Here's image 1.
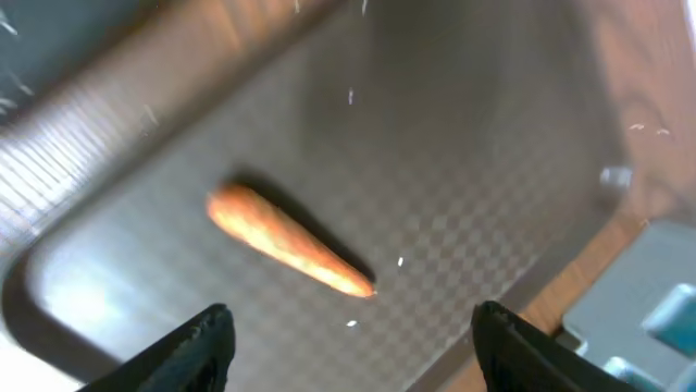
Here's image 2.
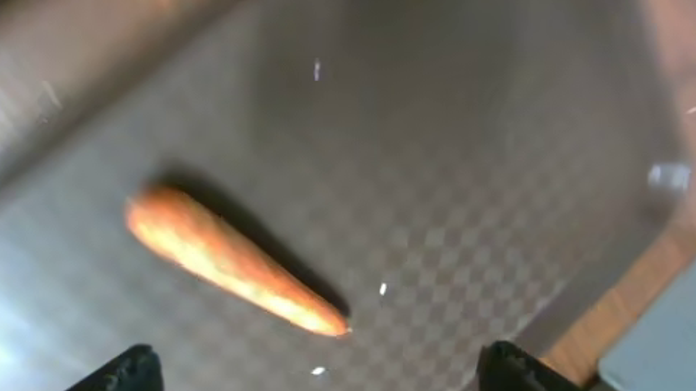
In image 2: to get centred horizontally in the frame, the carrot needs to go right.
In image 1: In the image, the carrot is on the left.
